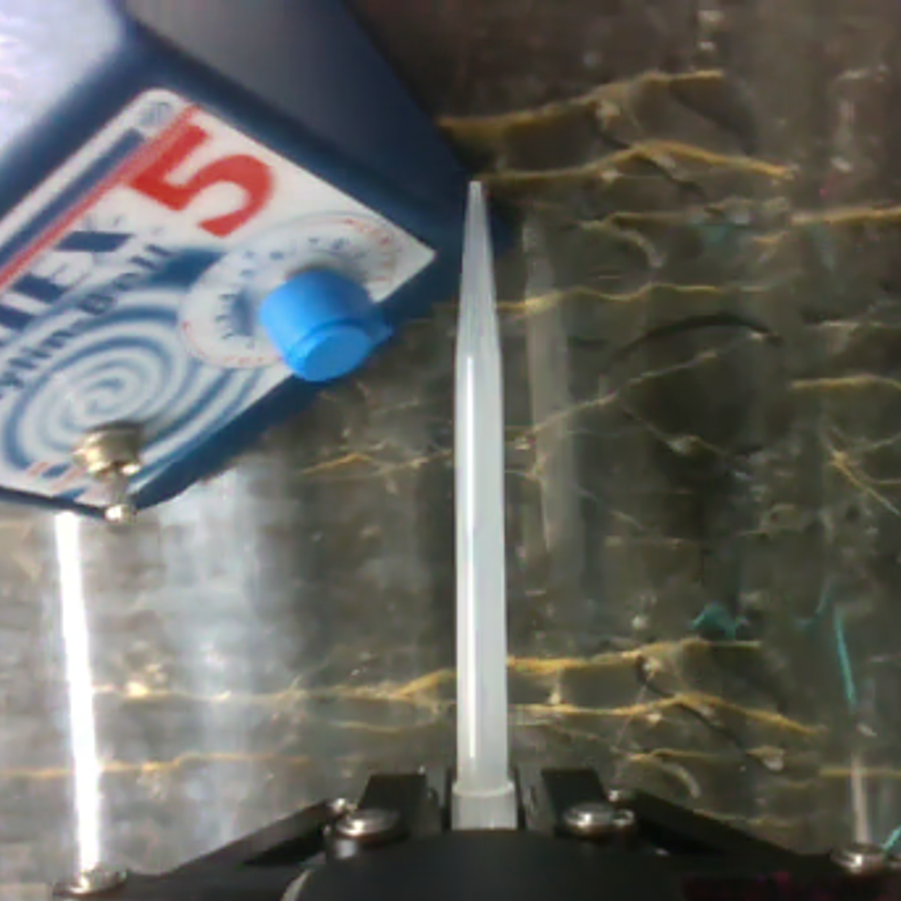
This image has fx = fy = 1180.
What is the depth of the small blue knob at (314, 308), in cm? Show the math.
True span ≈ 2.3 cm
Opposite edges: (293, 276), (353, 368)
Span in the image = √((353 − 293)² + (368 − 276)²) = 110 px
Depth = focal length × true span / span in the image = 1180 × 2.3 / 110 = 24.7 cm
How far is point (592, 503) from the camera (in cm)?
32.1
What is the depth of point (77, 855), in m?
0.379
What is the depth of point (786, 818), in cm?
33.0
